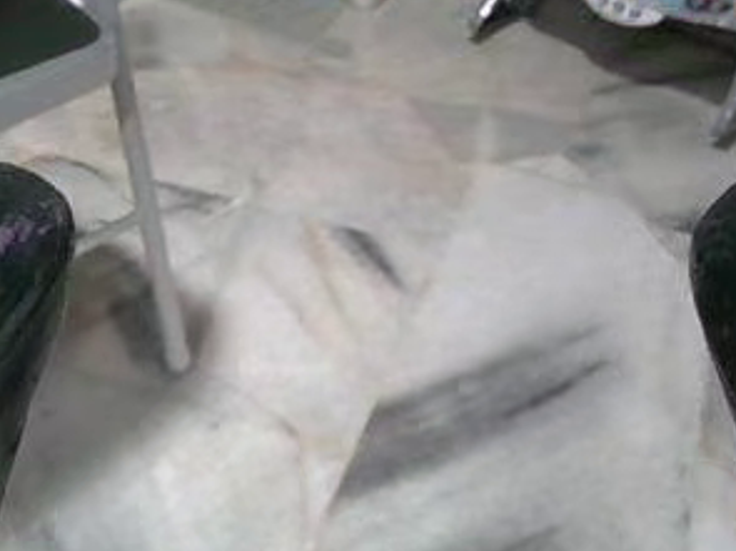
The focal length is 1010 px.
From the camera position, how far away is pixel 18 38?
2.579ft

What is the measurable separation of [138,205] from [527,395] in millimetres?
477

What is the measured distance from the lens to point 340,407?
3.577 feet

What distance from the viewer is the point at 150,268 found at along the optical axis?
100.9 centimetres

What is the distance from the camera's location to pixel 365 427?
3.534 ft

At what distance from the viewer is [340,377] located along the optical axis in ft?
3.665

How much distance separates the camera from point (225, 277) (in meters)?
1.198

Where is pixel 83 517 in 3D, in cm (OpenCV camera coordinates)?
(-27.2, 22.8, 96.0)

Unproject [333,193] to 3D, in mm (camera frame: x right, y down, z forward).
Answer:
(-50, -110, 1331)

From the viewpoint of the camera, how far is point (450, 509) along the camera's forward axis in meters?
1.025

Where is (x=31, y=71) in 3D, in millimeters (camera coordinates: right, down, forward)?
(-269, -162, 770)

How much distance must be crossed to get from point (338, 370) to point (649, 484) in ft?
1.123

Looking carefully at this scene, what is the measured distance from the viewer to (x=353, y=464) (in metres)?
1.044

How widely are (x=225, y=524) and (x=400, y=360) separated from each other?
11.03 inches

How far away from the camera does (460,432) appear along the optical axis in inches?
42.96
